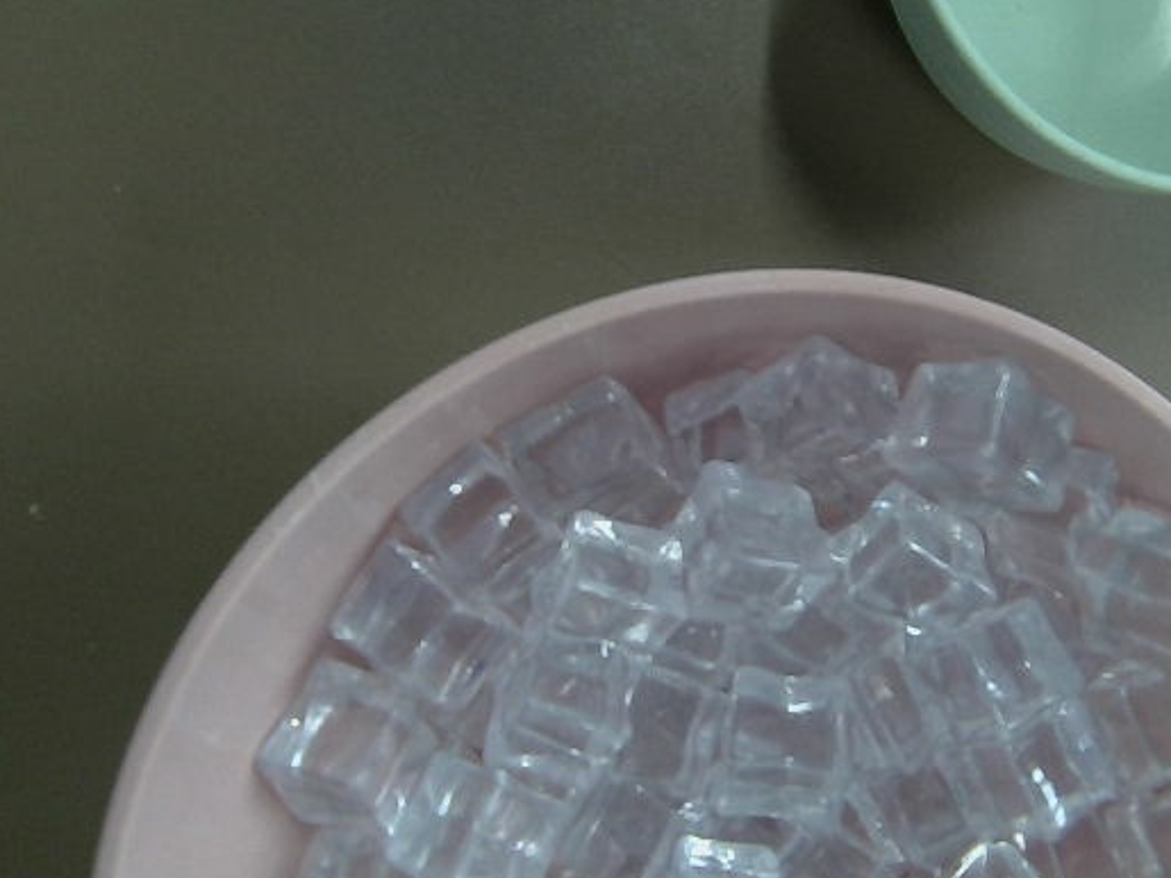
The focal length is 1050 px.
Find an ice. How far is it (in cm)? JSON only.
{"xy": [978, 435], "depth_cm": 17.8}
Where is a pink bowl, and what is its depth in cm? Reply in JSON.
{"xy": [198, 845], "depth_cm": 17.0}
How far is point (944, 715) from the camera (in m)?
0.200
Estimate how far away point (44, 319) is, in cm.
23.0
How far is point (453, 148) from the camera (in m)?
0.245
